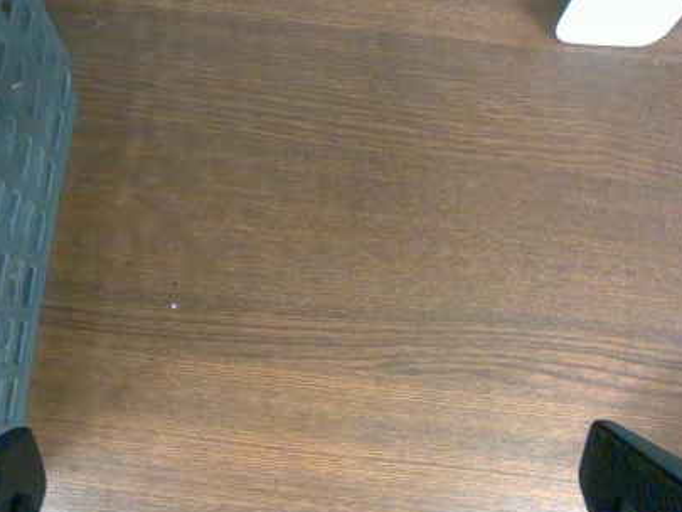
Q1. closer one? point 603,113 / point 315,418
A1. point 315,418

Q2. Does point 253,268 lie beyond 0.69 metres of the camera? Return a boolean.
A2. false

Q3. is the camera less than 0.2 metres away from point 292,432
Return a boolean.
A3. false

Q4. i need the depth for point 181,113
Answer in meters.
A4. around 0.432 metres

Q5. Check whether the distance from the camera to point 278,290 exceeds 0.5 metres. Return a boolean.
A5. false

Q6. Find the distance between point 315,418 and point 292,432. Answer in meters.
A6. around 0.019 metres

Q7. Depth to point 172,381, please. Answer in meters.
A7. around 0.390 metres

